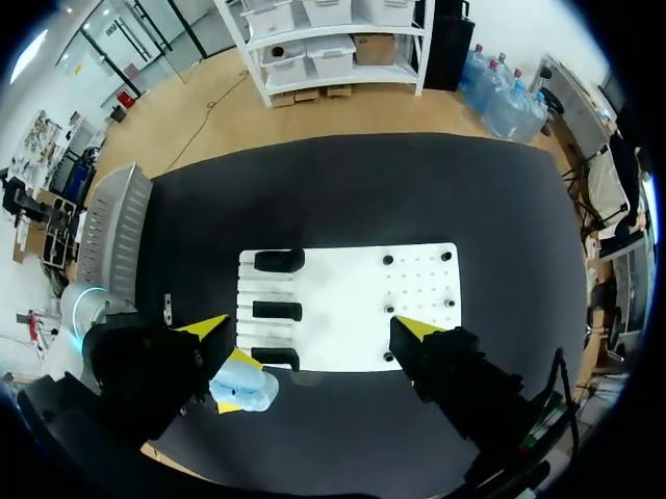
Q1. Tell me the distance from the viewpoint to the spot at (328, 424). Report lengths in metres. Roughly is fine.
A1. Approx. 0.22 m

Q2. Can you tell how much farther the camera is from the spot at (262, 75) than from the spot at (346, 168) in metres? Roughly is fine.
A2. Approx. 0.97 m

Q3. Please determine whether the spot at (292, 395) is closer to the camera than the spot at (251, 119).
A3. Yes

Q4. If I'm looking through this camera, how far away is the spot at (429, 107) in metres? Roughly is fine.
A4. Approx. 1.20 m

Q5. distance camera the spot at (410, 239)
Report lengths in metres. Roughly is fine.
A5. Approx. 0.27 m

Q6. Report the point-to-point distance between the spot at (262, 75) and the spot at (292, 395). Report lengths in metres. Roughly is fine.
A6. Approx. 1.85 m

